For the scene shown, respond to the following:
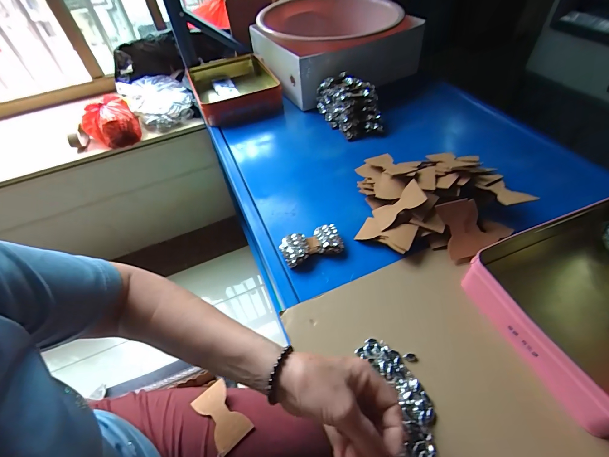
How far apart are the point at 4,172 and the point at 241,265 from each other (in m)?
1.133

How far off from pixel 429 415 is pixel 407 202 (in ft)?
0.878

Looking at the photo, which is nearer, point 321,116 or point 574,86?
point 321,116

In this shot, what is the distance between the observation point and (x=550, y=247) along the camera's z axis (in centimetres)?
48.0

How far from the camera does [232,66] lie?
0.914 meters

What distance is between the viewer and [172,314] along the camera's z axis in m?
0.294

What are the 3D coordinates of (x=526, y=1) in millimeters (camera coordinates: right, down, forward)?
(838, -859, 1160)

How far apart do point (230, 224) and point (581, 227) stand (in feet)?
4.026

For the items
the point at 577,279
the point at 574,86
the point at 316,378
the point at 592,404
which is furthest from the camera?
the point at 574,86

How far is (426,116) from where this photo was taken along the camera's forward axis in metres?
0.671

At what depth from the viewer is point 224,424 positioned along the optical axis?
1.264 ft

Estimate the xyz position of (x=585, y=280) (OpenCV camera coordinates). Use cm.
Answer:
(40.6, 7.5, 44.4)

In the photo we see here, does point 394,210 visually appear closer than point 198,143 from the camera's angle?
Yes

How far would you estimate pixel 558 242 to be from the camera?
18.66 inches

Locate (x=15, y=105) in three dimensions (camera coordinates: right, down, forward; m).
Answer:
(-1.186, -0.505, 1.260)

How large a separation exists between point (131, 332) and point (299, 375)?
0.183 metres

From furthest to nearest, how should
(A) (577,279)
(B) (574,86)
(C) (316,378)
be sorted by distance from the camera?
(B) (574,86)
(A) (577,279)
(C) (316,378)

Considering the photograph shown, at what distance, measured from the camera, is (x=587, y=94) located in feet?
3.075

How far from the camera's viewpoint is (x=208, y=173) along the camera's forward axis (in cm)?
126.1

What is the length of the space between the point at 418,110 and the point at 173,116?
2.707ft

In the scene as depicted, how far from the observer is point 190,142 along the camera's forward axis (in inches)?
44.41

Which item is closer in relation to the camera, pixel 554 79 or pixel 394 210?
pixel 394 210

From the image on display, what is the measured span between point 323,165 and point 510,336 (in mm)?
425
